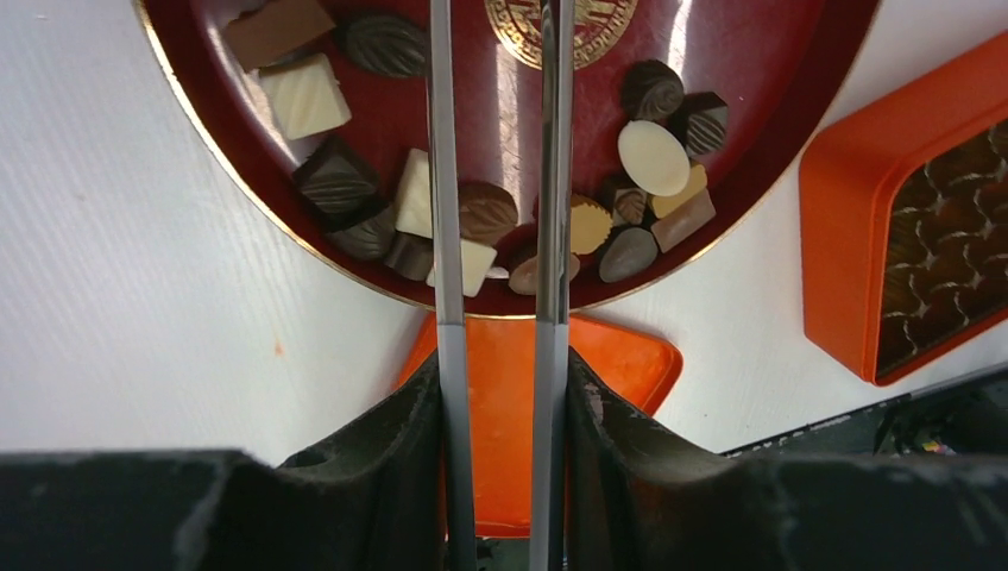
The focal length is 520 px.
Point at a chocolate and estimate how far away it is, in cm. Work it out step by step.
Position in the image: (653, 83)
Opposite edges: (622, 90), (682, 90)
Size in the image = 682 - 622 = 60 px
True size ≈ 2.7 cm
Depth = focal length * true size / size in the image = 520 * 2.7 / 60 = 23.4 cm
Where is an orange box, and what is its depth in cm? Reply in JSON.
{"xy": [901, 177], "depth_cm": 25.3}
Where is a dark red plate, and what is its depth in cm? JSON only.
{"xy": [764, 52], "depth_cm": 25.7}
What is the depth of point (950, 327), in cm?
35.9
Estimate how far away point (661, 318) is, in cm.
33.5
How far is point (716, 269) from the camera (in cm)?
32.9
